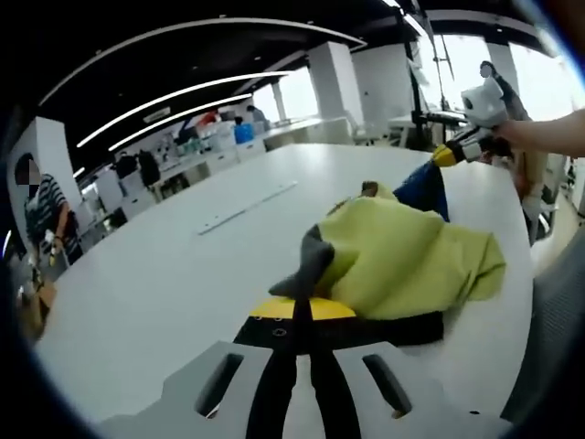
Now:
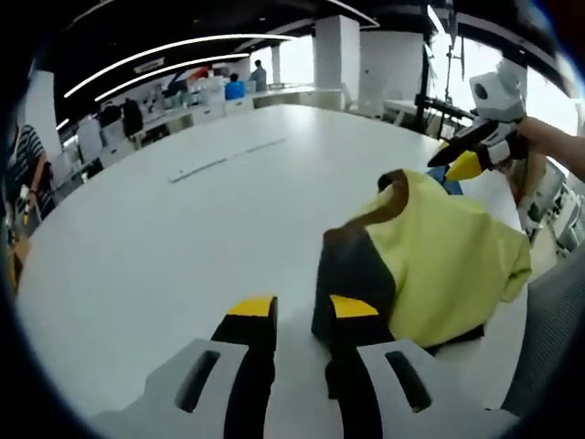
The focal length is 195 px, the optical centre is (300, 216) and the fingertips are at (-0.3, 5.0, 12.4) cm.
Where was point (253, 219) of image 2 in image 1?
[275, 263]
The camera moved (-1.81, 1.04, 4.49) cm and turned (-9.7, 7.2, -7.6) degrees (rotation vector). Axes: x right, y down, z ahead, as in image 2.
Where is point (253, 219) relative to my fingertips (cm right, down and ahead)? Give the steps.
Match in image 1: (275, 263)
Lens distortion: small
Without the rotation = (275, 263) rotated by (9.7, -7.2, 7.6) degrees = (247, 225)
Shift in x = 247 − 253 = -6 px, too small to triangulate
Estimated depth ≈ 22.5 cm
Right of the camera ≈ -5.6 cm
Down from the camera ≈ 0.3 cm
Offset = (right, down, depth) − fingertips = (-5.6, 0.3, 22.5) − (-0.3, 5.0, 12.4) = (-5.3, -4.7, 10.1) cm
Would closing now pinch that exact spot? no
